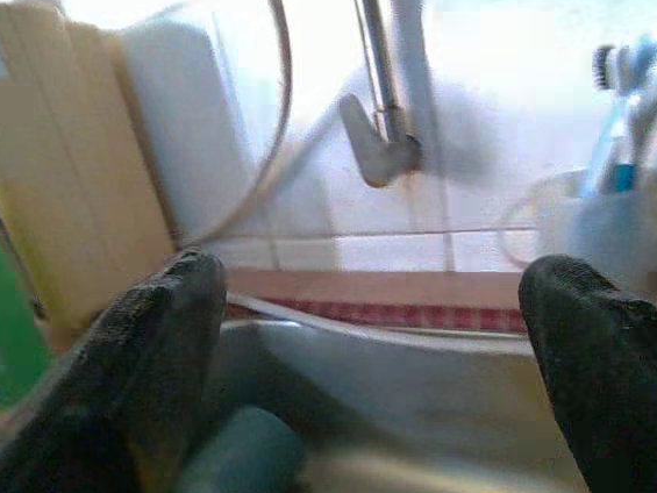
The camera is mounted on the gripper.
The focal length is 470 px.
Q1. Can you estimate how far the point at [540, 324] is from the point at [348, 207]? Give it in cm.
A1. 34.5 cm

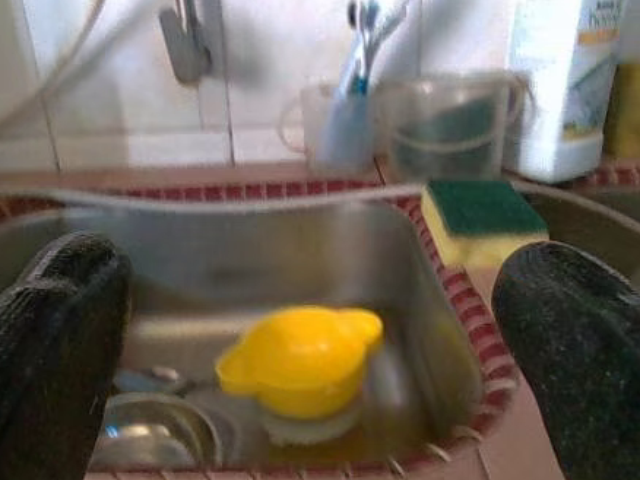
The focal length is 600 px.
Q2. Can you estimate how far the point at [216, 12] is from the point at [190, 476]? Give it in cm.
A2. 43.7 cm

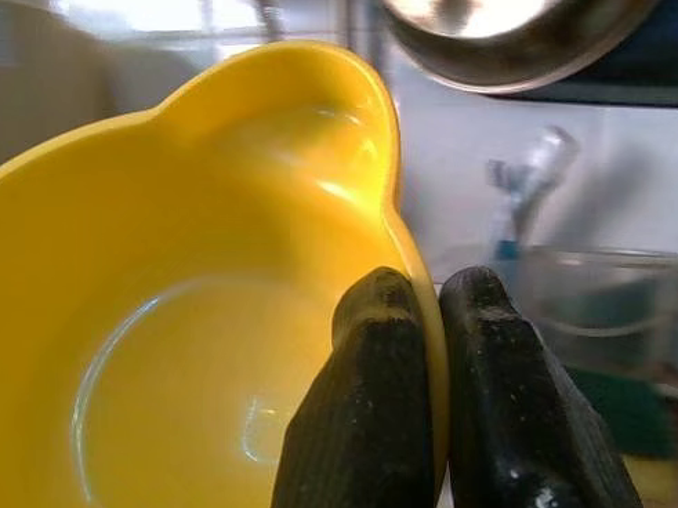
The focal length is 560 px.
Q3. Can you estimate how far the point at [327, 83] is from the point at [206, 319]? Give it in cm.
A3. 6.7 cm

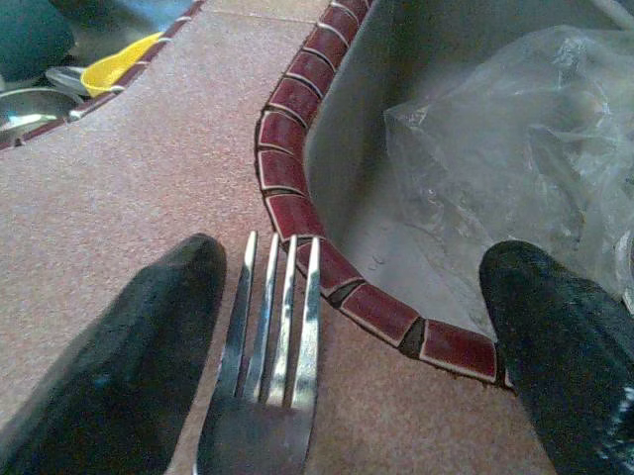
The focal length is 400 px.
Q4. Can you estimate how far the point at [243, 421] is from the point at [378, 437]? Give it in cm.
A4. 2.9 cm

